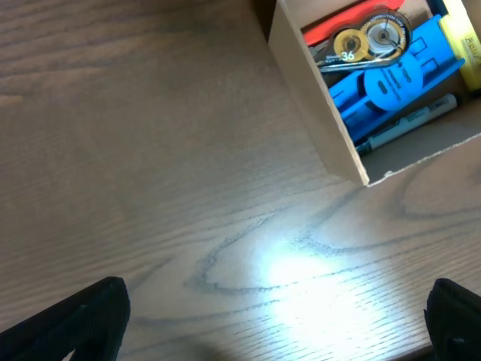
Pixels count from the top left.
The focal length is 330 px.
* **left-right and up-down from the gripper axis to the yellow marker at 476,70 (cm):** 18.6 right, then 3.3 up
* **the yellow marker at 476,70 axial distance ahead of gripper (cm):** 24.2
